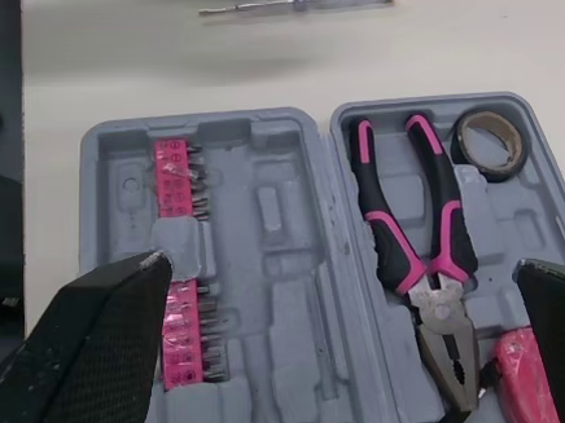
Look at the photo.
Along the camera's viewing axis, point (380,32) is 33.8 cm out.
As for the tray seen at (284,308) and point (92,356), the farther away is the tray seen at (284,308).
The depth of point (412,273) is 23.7 cm.
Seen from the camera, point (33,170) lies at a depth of 26.9 cm.
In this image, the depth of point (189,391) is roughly 20.9 cm.
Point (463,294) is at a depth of 23.9 cm.
